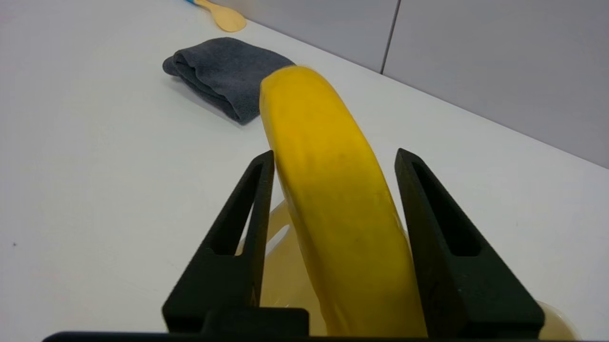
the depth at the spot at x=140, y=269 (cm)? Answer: The distance between the lens and the spot at x=140, y=269 is 24.3 cm.
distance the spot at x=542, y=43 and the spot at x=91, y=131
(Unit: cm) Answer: The vector from the spot at x=542, y=43 to the spot at x=91, y=131 has a length of 45.9 cm.
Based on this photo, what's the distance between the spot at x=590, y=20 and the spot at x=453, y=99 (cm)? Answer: Between the spot at x=590, y=20 and the spot at x=453, y=99, the distance is 13.6 cm.
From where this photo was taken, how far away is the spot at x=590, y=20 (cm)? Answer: From the lens, the spot at x=590, y=20 is about 25.5 cm away.
